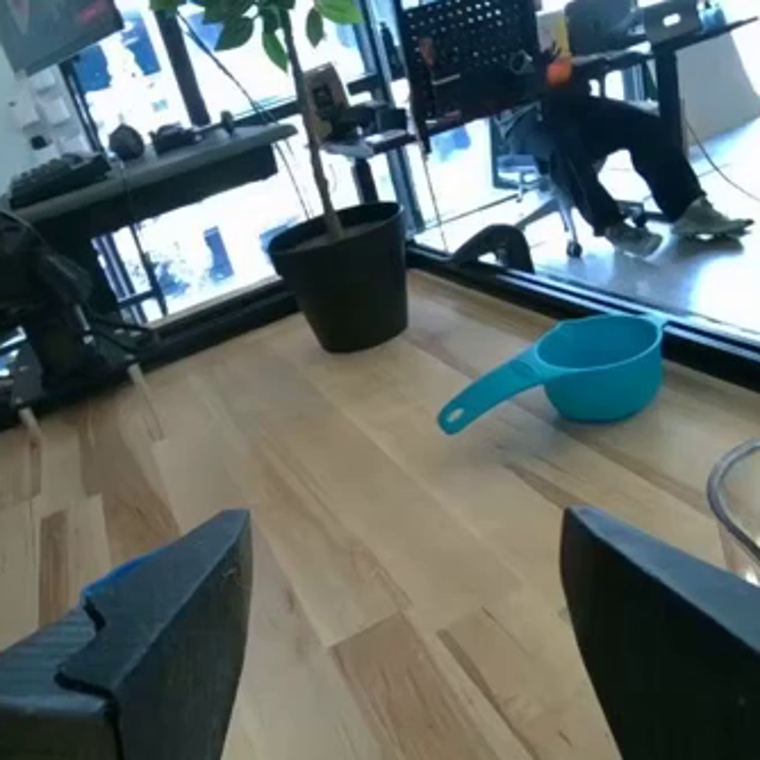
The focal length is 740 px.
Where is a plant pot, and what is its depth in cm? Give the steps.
Position in the image: (344, 276)
Edge pixels: (297, 298), (403, 263)
Apparent span = sqrt((403 - 297)**2 + (298 - 263)**2) = 112 px
Real span ~ 9.2 cm
Depth = focal length * real span / apparent span = 740 * 9.2 / 112 = 60.8 cm
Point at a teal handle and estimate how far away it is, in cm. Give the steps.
Position in the image: (522, 374)
Edge pixels: (440, 422), (542, 362)
Apparent span = sqrt((542 - 440)**2 + (422 - 362)**2) = 118 px
Real span ~ 6.7 cm
Depth = focal length * real span / apparent span = 740 * 6.7 / 118 = 42.0 cm
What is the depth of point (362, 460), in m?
0.465
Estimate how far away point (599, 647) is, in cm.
9.3
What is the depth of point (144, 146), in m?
1.280
